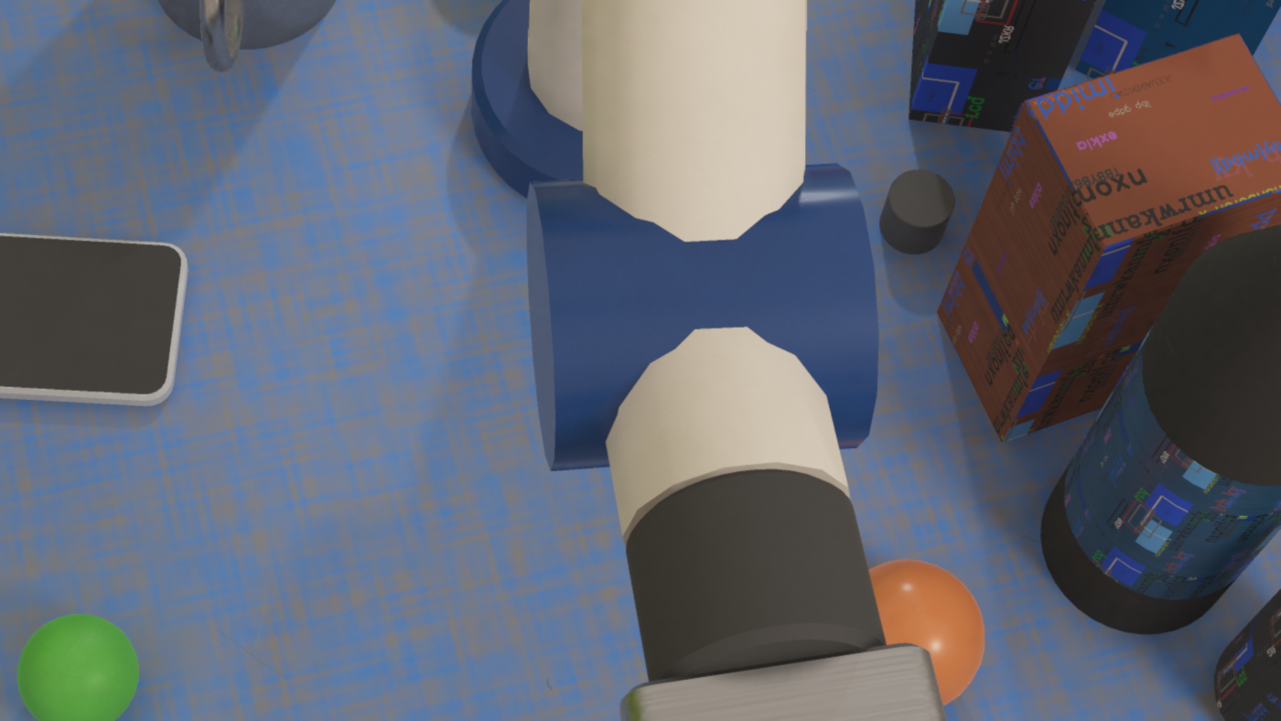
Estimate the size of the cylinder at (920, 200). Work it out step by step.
Real size ≈ 3.5 cm
Edges: (901, 252), (931, 172)
Size in pixels = √((931 - 901)² + (252 - 172)²) = 85 px
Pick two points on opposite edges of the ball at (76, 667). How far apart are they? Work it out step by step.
Real size ≈ 4.2 cm
Edges: (17, 667), (138, 667)
Size in pixels = 138 - 17 = 121 px
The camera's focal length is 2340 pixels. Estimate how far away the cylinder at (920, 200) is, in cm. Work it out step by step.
Distance = focal length · real size / size in pixels = 2340 · 3.5 / 85 = 96.4 cm
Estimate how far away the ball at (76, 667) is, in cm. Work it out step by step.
Distance = focal length · real size / size in pixels = 2340 · 4.2 / 121 = 81.2 cm
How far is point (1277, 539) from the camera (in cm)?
92.4
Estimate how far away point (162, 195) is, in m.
0.954
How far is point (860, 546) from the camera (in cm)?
61.8
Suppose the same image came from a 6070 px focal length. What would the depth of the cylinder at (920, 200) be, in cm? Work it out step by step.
Distance = focal length · real size / size in pixels = 6070 · 3.5 / 85 = 249.9 cm
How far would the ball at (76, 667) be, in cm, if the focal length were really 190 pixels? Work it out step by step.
Distance = focal length · real size / size in pixels = 190 · 4.2 / 121 = 6.6 cm
